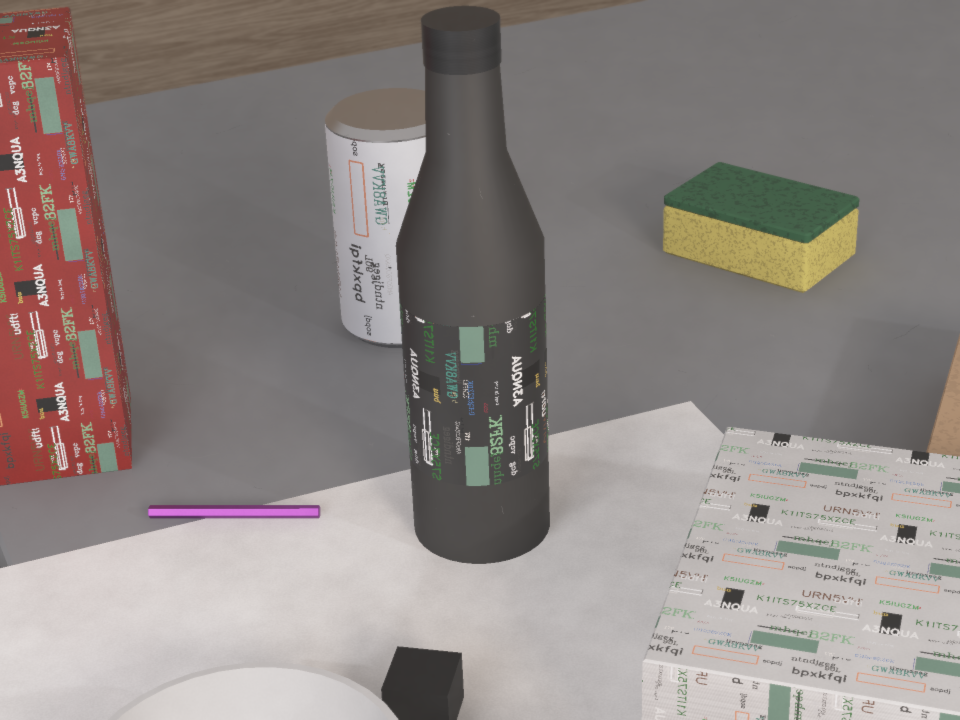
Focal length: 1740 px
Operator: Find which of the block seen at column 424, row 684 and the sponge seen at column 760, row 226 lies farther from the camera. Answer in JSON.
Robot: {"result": "sponge"}
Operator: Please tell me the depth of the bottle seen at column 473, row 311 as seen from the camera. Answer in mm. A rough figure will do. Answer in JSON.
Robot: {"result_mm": 684}
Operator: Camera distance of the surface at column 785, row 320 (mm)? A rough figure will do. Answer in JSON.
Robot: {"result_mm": 924}
